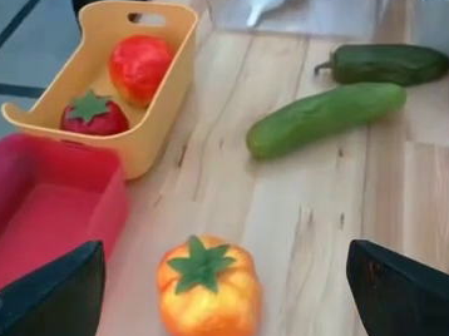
**Question:** How close are the fingertips to the orange pepper at x=210, y=292, distance-wise? In cm, please.
**Answer:** 15.8 centimetres.

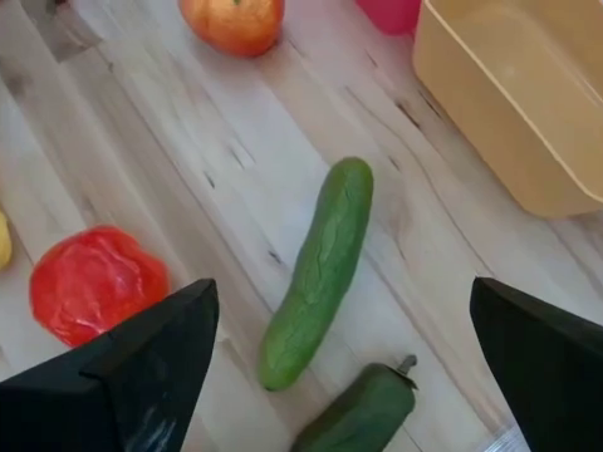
**Question:** How close are the fingertips to the light green cucumber at x=315, y=271, distance-wise? In cm, please.
**Answer:** 14.5 centimetres.

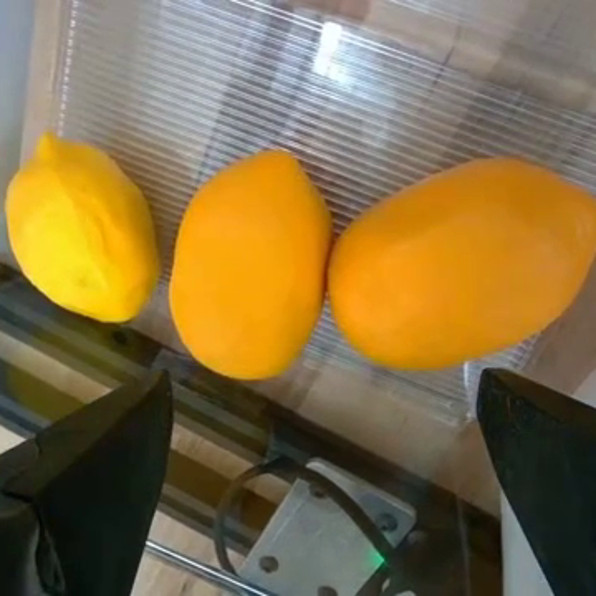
**Question:** How close are the fingertips to the lemon at x=81, y=229, distance-wise? In cm, please.
**Answer:** 11.2 centimetres.

